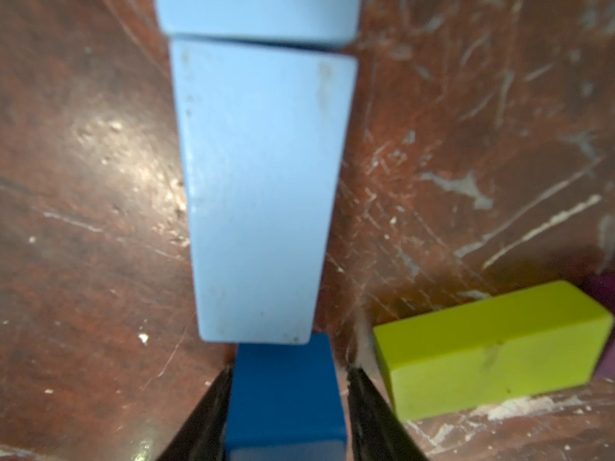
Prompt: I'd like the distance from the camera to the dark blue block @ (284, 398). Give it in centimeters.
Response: 6.8 cm

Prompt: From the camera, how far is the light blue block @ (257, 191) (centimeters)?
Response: 4.9 cm

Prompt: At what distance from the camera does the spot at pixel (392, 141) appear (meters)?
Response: 0.062 m

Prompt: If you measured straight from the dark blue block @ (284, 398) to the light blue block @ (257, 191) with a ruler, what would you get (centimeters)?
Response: 5.2 cm

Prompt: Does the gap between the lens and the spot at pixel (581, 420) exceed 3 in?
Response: Yes

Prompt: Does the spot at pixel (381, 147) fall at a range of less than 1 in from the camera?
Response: No

